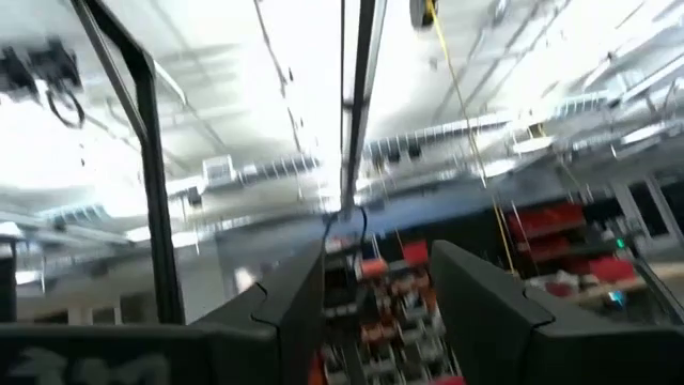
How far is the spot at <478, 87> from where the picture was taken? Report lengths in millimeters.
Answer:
3865 millimeters.
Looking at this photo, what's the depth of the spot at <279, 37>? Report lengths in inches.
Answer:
100.9 inches.
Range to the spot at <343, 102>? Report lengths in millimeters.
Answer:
2352 millimeters.
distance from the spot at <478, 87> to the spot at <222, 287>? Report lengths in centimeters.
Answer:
424.4 centimeters.
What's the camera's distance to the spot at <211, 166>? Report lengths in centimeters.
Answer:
398.9 centimeters.
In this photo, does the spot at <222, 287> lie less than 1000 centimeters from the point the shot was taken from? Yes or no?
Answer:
Yes.
